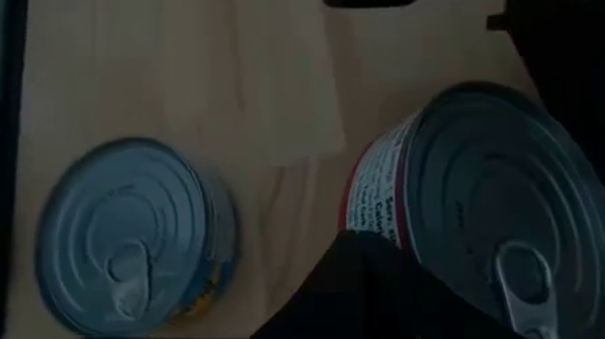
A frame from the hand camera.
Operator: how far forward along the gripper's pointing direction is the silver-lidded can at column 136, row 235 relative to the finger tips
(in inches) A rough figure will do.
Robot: 3
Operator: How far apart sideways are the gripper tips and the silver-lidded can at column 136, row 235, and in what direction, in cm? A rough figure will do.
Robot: left by 9
